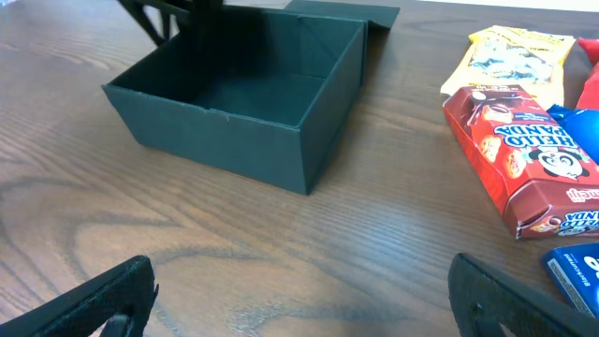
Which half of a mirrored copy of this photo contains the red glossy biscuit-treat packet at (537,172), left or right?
left
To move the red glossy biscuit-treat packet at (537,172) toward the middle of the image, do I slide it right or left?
left
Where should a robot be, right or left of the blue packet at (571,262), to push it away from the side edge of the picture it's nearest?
right
